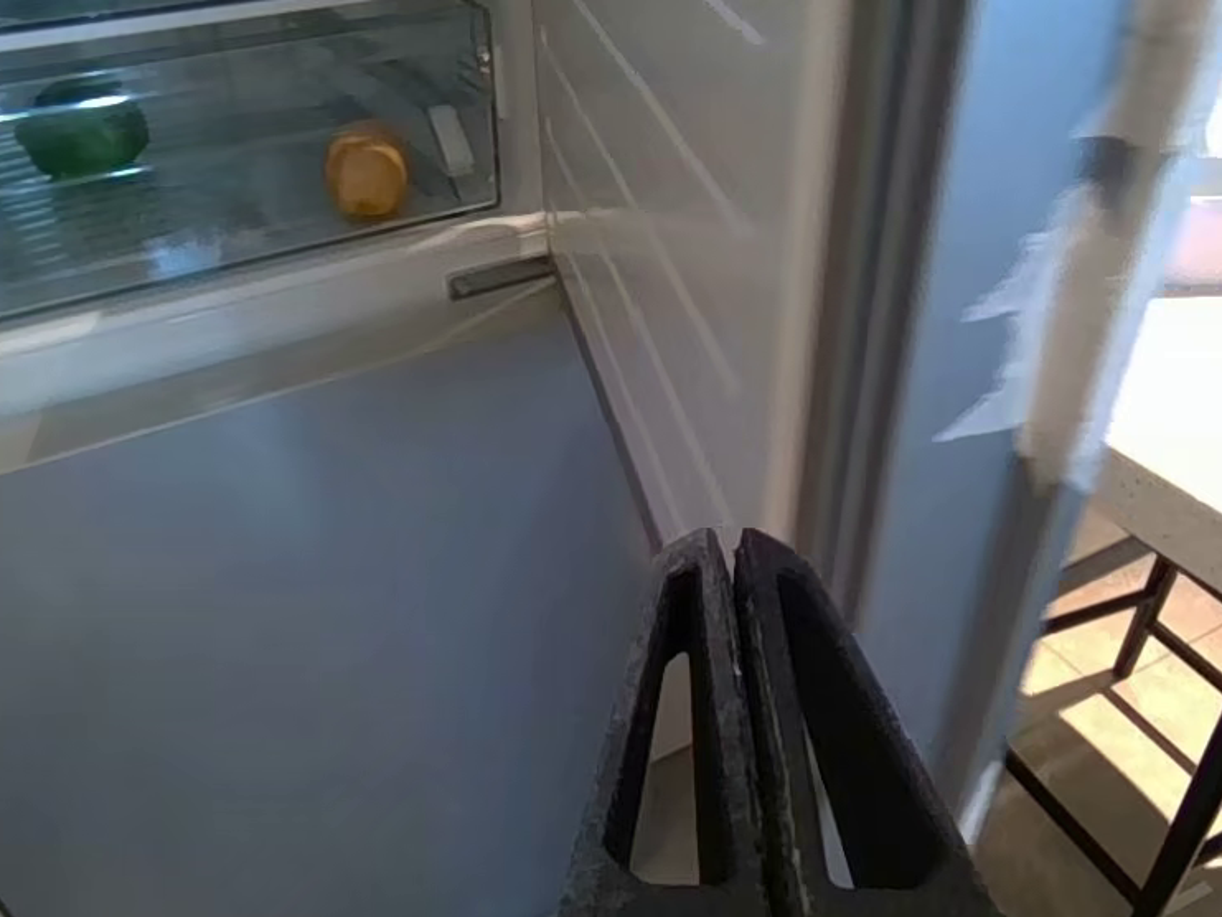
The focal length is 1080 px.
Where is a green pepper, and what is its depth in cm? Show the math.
Position in the image: (83, 142)
Edge pixels: (43, 171), (121, 93)
Size in pixels = sqrt((121 - 43)^2 + (171 - 93)^2) = 110 px
Physical size ≈ 7.0 cm
Distance = focal length * physical size / size in pixels = 1080 * 7.0 / 110 = 68.7 cm
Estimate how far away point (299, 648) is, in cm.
88.4
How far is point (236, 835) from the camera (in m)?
0.97
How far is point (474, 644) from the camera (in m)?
0.99
